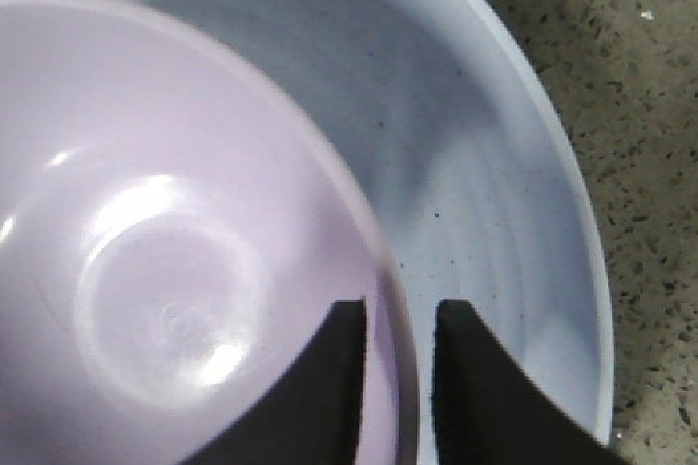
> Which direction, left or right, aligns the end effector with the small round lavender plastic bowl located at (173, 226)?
left
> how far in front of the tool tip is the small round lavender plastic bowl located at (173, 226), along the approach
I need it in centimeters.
4.2cm forward.
